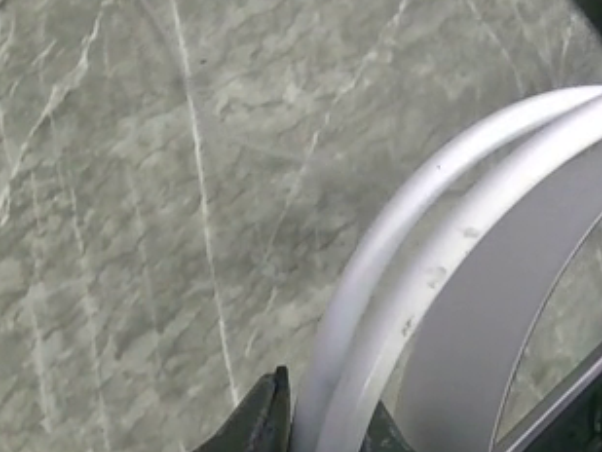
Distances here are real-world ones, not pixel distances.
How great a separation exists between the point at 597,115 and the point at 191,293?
1.144 feet

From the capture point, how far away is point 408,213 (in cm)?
13.3

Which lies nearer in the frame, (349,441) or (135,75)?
(349,441)

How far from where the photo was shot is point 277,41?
497 mm

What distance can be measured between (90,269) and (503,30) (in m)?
0.367

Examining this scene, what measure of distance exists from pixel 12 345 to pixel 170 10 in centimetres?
21.1

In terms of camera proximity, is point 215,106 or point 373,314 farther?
point 215,106

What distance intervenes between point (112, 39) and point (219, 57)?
64mm

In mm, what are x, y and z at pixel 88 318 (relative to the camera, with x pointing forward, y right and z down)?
(421, -115, 51)

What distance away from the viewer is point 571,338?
23.84 inches

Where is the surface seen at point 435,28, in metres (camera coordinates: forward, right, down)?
(0.563, 0.098, -0.142)

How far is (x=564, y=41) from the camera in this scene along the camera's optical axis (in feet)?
2.071

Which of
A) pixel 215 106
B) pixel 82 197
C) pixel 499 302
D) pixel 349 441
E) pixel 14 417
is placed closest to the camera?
pixel 349 441

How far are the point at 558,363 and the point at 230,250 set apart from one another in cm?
29.7

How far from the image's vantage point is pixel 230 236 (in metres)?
0.467

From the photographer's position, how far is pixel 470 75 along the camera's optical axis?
57.6 centimetres

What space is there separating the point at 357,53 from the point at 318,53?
3.1 centimetres

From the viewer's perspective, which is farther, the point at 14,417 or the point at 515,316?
the point at 14,417

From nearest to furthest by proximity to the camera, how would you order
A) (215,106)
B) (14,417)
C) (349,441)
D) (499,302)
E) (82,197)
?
(349,441), (499,302), (14,417), (82,197), (215,106)

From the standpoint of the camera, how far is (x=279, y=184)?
0.487 meters

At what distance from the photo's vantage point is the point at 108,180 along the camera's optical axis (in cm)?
43.5

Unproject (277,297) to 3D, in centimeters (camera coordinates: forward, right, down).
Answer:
(47.8, -1.4, 4.5)

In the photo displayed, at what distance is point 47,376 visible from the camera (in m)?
0.407
